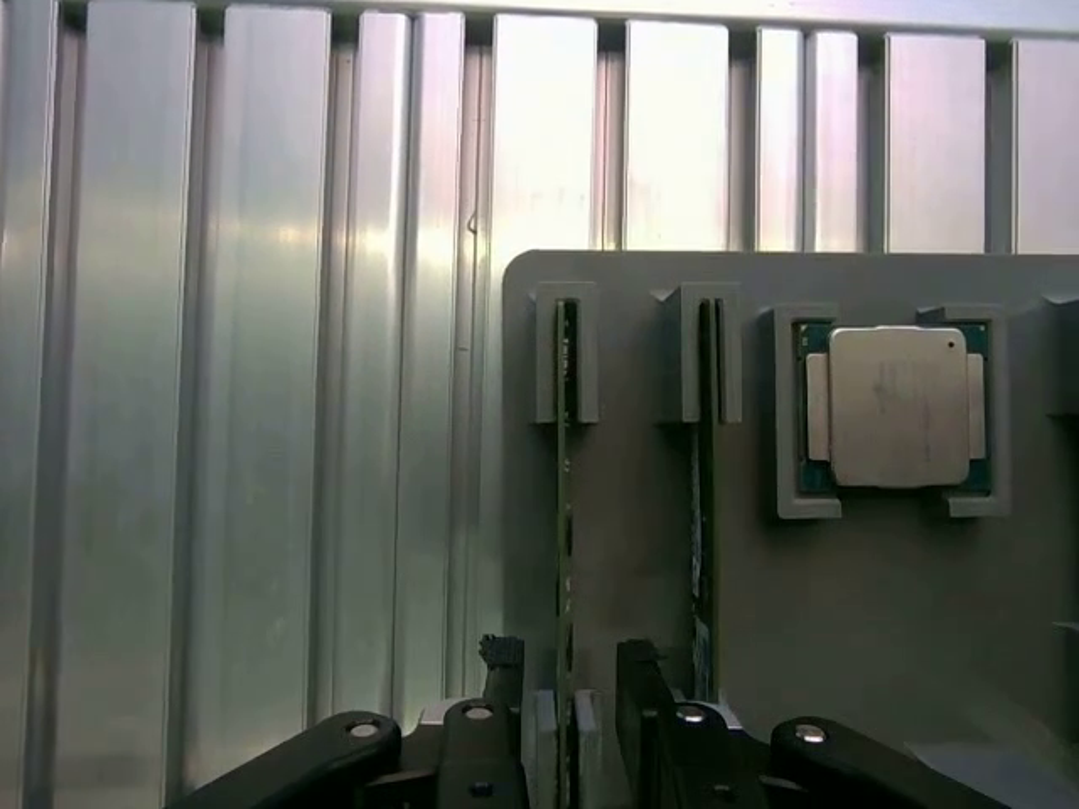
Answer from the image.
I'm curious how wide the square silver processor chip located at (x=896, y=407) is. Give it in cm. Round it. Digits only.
4
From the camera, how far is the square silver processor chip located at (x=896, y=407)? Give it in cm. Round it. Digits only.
18
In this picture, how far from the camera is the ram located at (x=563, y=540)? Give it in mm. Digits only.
170
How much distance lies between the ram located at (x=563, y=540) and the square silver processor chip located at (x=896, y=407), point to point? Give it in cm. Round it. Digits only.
10
